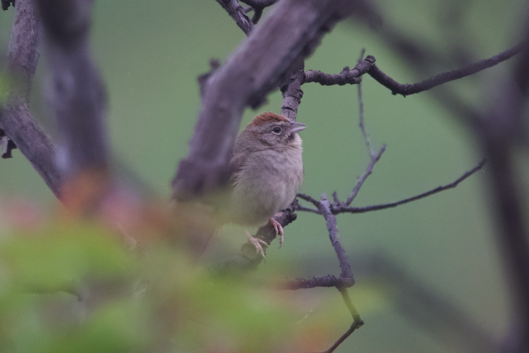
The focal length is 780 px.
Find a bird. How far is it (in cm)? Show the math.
Location: (265, 173)
Edges: (256, 253), (277, 114)
Span in pixels = sqrt((277 - 256)**2 + (253 - 114)**2) = 141 px
Physical span ~ 10.8 cm
Depth = focal length * physical span / span in pixels = 780 * 10.8 / 141 = 59.7 cm
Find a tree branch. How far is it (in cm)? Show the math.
Location: (407, 200)
Edges: (335, 214), (486, 161)
Span in pixels = sqrt((486 - 335)**2 + (214 - 161)**2) = 160 px
Physical span ~ 10.6 cm
Depth = focal length * physical span / span in pixels = 780 * 10.6 / 160 = 51.7 cm
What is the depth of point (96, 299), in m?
0.324
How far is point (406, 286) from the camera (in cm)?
40.0
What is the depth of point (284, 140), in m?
0.628
